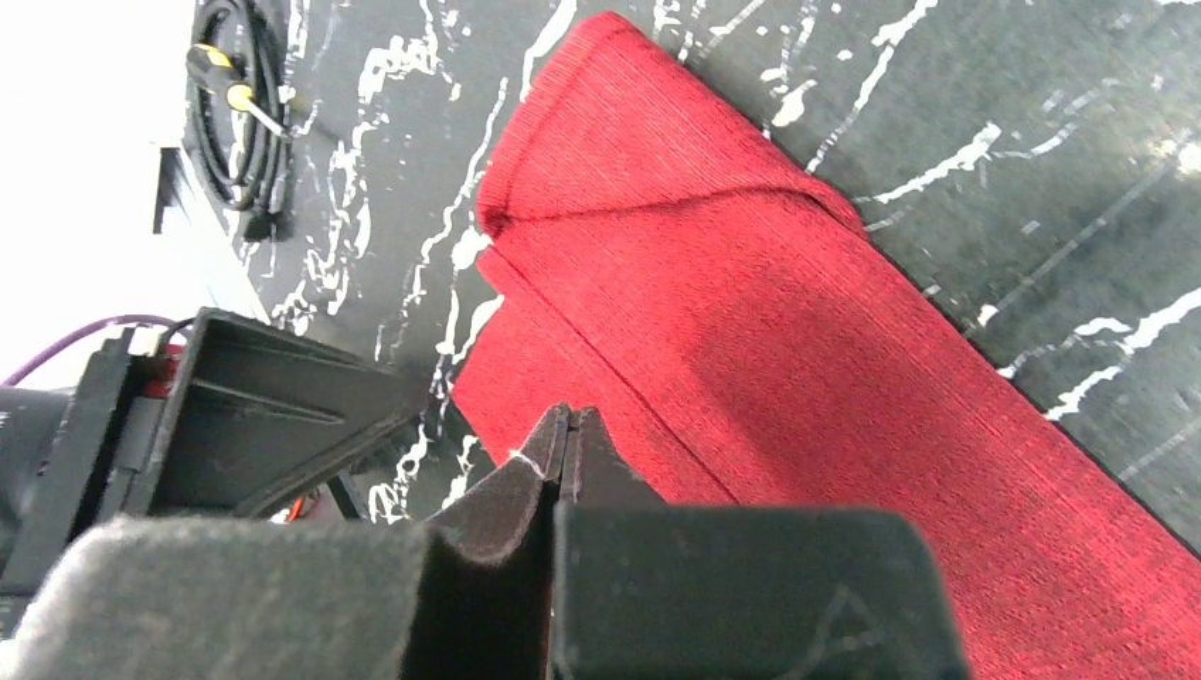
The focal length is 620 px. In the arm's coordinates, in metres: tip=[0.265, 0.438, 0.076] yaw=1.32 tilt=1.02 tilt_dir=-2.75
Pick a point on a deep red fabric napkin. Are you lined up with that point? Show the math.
Deep red fabric napkin: at (711, 312)
Spot straight below the gripper: (678, 392)
Error right in the picture ≈ 0.012 m
Error up in the picture ≈ 0.024 m
Picture right, in the arm's axes = (cos(yaw), sin(yaw)) = (cos(1.32), sin(1.32)) = (0.248, 0.969)
Picture up, in the arm's axes = (-sin(yaw), cos(yaw)) = (-0.969, 0.248)
Move = error right * picture right + error up * picture up = 0.012 * (0.248, 0.969) + 0.024 * (-0.969, 0.248) = (-0.020, 0.018) m
Goal = tip + move = (0.265, 0.438) + (-0.020, 0.018) = (0.245, 0.456) m
Distance to move = sqrt((-0.020)^2 + 0.018^2) = 0.027 m
Lined up (within 0.02 m)? 0.027 >= 0.02, so no
